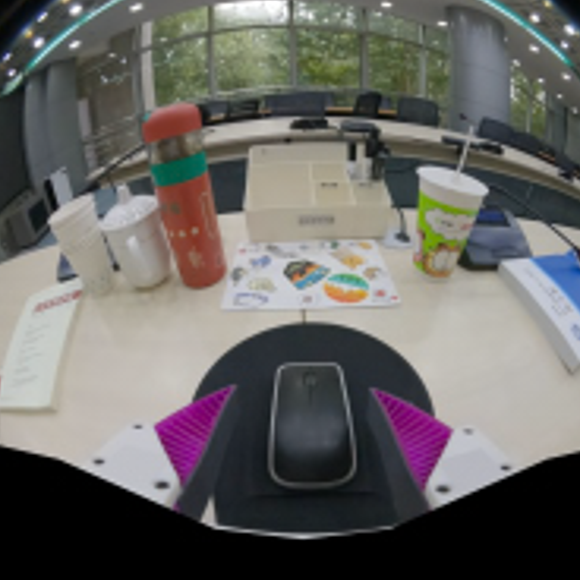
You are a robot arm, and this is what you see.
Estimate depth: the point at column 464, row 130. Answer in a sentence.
From the lens, the point at column 464, row 130 is about 281.5 cm away.
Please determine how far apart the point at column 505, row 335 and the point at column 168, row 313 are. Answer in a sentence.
The straight-line distance between the point at column 505, row 335 and the point at column 168, row 313 is 41.2 cm.
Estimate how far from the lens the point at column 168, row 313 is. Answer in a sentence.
By my estimate, the point at column 168, row 313 is 31.5 cm from the camera.
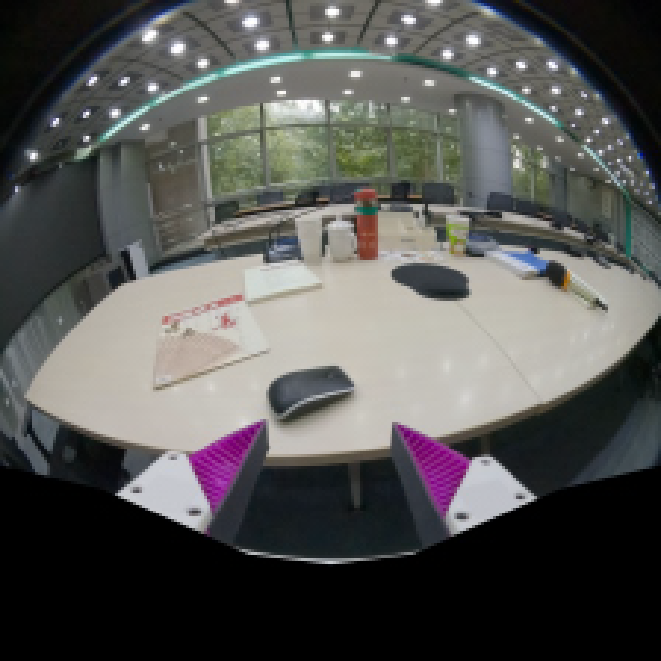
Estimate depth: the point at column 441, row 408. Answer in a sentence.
From the lens, the point at column 441, row 408 is about 28.4 cm away.
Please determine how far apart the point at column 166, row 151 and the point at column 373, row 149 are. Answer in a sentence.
The straight-line distance between the point at column 166, row 151 and the point at column 373, row 149 is 443.1 cm.
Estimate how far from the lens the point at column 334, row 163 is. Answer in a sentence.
By my estimate, the point at column 334, row 163 is 455.8 cm from the camera.
